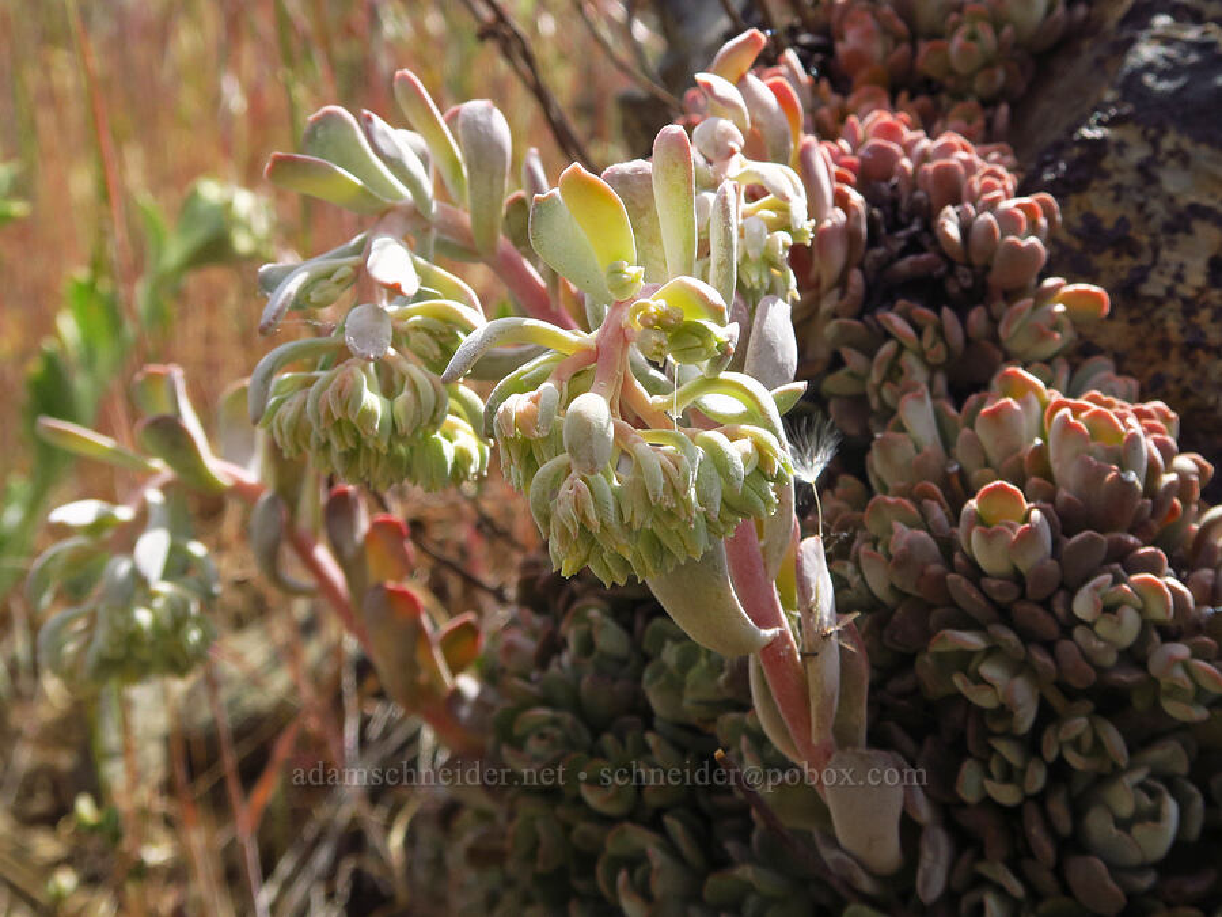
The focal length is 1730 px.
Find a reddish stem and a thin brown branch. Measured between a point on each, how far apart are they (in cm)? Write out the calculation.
Reddish stem: pixel (344, 609), depth ≈ 32.9 cm
Thin brown branch: pixel (455, 567), depth ≈ 36.5 cm
Gap in the image plane ≈ 1.9 cm
Depth gap = 36.5 − 32.9 = 3.6 cm
Total distance = √(gap in the image plane² + depth gap²) = √(1.9² + 3.6²) = 4.1 cm
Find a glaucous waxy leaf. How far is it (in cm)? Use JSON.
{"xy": [485, 167], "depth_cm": 26.4}
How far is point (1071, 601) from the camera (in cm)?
26.8
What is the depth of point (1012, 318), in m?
0.29
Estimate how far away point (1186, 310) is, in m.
0.31
